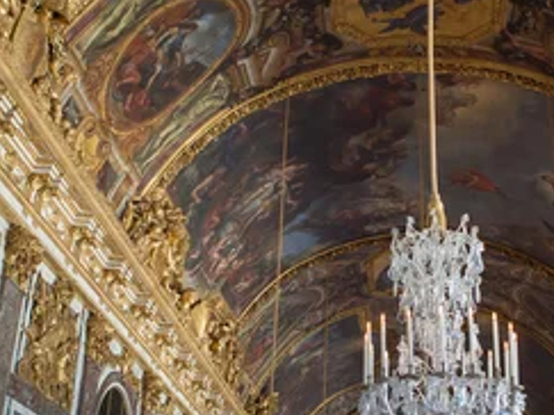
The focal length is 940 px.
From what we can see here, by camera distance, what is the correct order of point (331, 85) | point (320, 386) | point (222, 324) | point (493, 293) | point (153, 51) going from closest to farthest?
point (153, 51) < point (331, 85) < point (222, 324) < point (493, 293) < point (320, 386)

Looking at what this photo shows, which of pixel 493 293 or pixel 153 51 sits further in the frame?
pixel 493 293

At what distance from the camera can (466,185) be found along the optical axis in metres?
18.6

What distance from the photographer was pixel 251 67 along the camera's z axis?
13989 millimetres

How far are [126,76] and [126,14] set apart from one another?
105 cm

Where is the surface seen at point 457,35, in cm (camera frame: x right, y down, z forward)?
(272, -261, 1392)

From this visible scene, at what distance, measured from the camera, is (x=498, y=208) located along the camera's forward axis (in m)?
19.0

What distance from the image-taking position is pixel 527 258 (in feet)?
67.1

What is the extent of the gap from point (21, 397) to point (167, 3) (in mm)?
4973

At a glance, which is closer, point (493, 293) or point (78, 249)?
point (78, 249)

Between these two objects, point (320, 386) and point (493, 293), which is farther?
point (320, 386)

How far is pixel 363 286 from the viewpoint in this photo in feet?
76.4

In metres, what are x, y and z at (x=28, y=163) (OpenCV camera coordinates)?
(-2.55, -0.47, 10.30)

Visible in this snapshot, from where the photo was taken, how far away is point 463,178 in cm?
1825

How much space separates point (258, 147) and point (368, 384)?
362 inches

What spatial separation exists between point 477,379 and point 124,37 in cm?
680

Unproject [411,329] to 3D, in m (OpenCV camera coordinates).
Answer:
(1.06, 0.96, 7.34)

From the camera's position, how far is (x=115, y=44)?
38.4ft

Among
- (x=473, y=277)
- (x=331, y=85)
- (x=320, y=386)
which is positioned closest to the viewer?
(x=473, y=277)

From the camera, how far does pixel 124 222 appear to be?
44.2ft

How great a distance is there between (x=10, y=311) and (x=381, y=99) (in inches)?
310

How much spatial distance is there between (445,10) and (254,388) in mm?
12466

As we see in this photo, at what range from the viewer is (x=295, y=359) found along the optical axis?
25313mm
